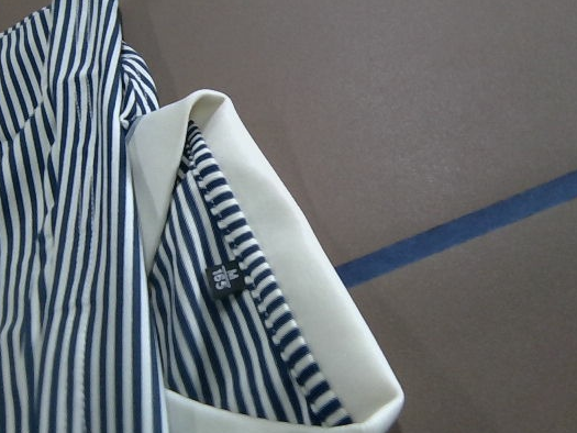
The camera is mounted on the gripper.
How far away does the collar seen at (269, 233) sit from the point where this was shot? about 19.6 cm
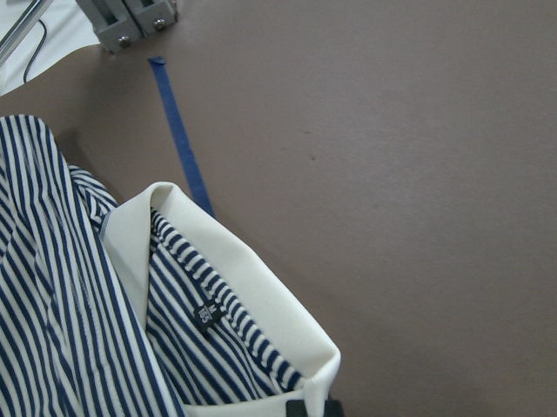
How far away does the surface at (426, 200) sit from the point where this was shot? about 21.7 cm
